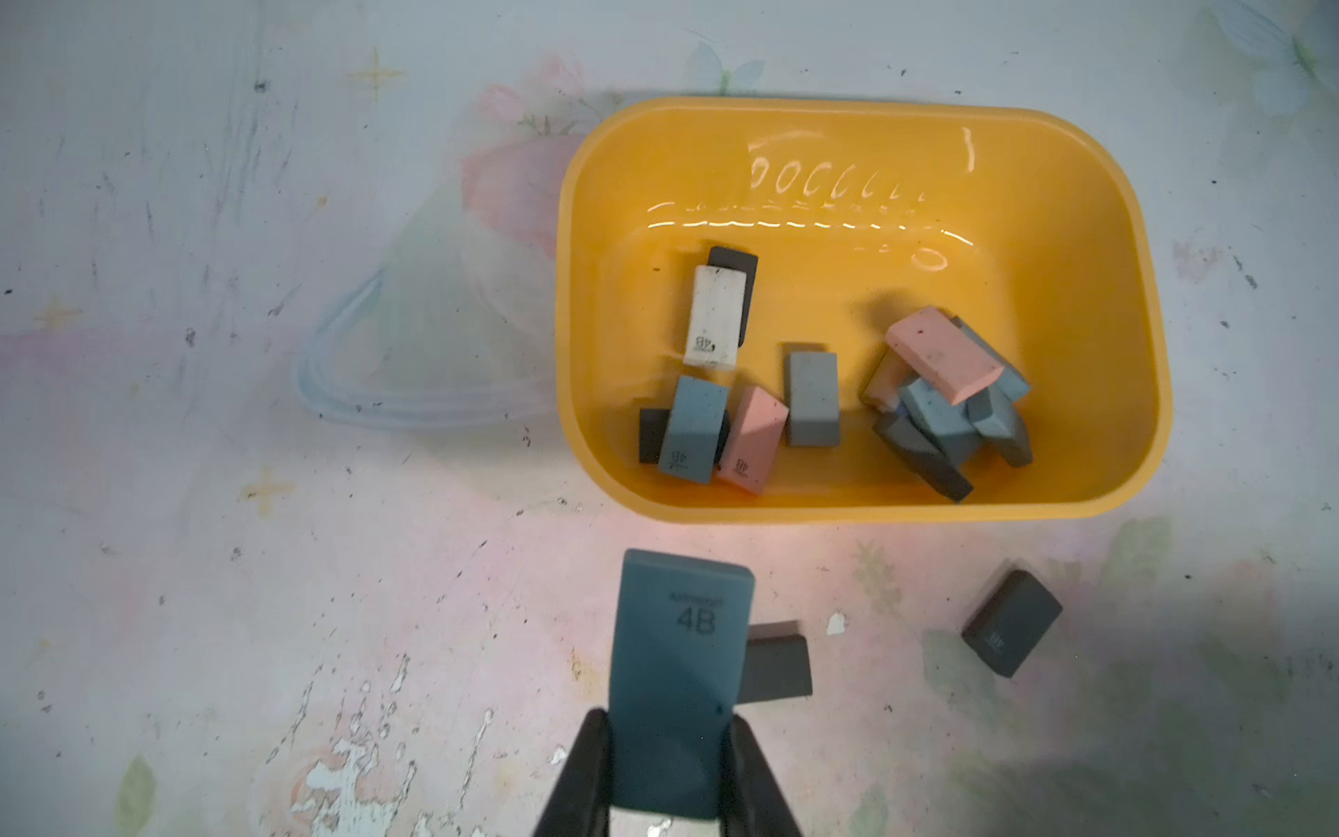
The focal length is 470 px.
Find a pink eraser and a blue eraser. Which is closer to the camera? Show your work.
Pink eraser: at (941, 353), depth ≈ 21.3 cm
Blue eraser: at (681, 626), depth ≈ 8.2 cm
Compare the depths: 8.2 < 21.3
Answer: blue eraser
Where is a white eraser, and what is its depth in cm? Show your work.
Pixel: (718, 286)
Opposite edges: (709, 368), (721, 268)
Span in the image = √((721 - 709)² + (368 - 268)²) = 101 px
Physical span ≈ 4.6 cm
Distance = focal length × physical span / span in the image = 470 × 4.6 / 101 = 21.4 cm
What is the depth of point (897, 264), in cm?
25.4
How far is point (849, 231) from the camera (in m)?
0.254
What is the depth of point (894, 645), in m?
0.232
